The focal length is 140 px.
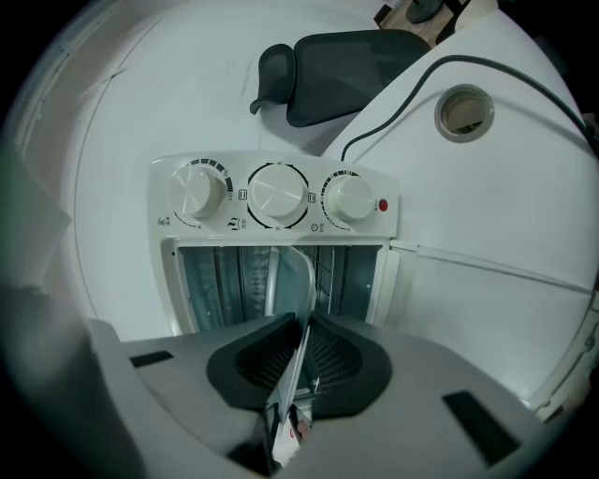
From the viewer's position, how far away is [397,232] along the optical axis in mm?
165

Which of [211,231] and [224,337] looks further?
[211,231]

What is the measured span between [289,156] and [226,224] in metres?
0.074

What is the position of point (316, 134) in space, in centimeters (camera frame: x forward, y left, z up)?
(48.4, -6.0, 43.9)

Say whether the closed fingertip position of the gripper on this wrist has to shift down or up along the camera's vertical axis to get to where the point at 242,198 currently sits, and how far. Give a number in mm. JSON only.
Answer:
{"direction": "up", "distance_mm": 87}

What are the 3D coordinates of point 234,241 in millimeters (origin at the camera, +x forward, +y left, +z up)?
(109, 55, 1)

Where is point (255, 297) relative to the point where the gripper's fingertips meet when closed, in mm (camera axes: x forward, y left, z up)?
(258, 119, -95)

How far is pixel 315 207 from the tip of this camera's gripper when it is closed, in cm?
8.6

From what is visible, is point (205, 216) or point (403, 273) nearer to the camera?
point (205, 216)

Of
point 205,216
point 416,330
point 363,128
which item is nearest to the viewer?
point 205,216

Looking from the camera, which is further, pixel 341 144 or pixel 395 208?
pixel 341 144

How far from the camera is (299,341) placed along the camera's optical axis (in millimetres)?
99

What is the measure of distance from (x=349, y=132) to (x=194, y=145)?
545 millimetres

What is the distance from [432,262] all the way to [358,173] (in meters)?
0.119

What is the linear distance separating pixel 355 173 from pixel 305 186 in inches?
2.01

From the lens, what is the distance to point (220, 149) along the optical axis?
0.421 m

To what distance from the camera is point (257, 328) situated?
76 mm

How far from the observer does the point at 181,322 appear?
10.4 cm

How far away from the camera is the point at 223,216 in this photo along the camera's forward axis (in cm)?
10.0

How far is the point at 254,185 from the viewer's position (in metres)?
0.090

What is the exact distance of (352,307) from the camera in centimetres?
21.4

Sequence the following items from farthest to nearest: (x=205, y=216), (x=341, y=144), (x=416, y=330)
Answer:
(x=341, y=144) → (x=416, y=330) → (x=205, y=216)

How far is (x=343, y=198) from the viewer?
0.342 ft

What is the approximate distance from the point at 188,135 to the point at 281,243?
0.647 metres

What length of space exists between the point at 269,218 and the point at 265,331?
80mm

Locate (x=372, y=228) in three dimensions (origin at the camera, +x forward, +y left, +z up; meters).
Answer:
(0.134, -0.071, 0.015)

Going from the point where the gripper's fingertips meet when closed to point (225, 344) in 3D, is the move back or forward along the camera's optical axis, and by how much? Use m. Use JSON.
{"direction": "back", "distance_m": 0.050}
